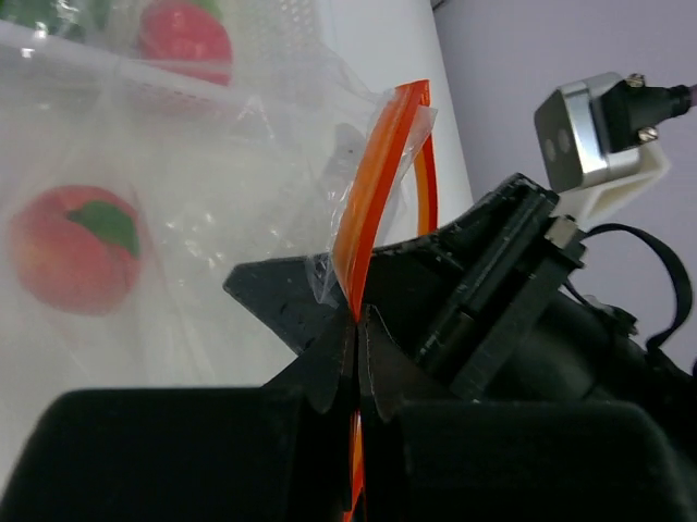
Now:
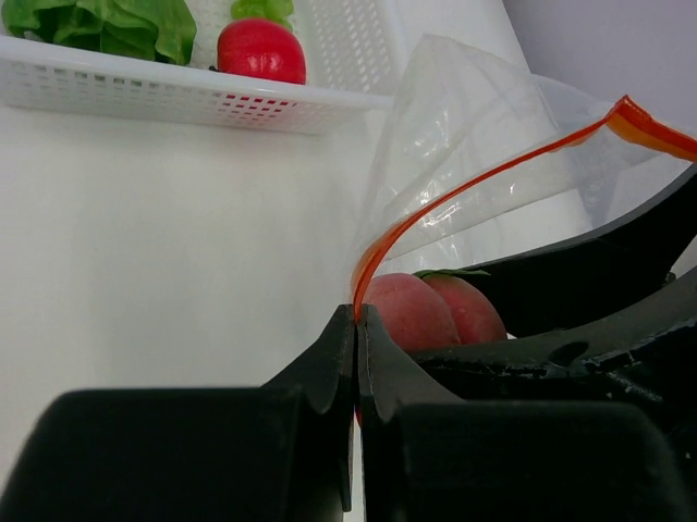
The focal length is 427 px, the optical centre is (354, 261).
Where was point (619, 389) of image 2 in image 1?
moved
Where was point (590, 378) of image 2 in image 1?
moved
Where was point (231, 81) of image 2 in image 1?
[148, 72]
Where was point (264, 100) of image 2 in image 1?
[182, 92]
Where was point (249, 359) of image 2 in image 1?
[142, 353]
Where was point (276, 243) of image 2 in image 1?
[181, 235]
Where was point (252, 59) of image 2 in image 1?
[173, 45]
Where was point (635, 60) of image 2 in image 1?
[536, 100]
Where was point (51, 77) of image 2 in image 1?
out of view
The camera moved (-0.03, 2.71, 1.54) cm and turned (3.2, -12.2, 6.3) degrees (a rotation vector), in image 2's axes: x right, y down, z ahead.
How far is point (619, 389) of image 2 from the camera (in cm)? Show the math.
Same point in image 1: it moved, so can't triangulate
Depth by eye ~ 8.9 cm
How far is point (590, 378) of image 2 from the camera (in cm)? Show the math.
Same point in image 1: it moved, so can't triangulate
Depth by eye ~ 9.3 cm
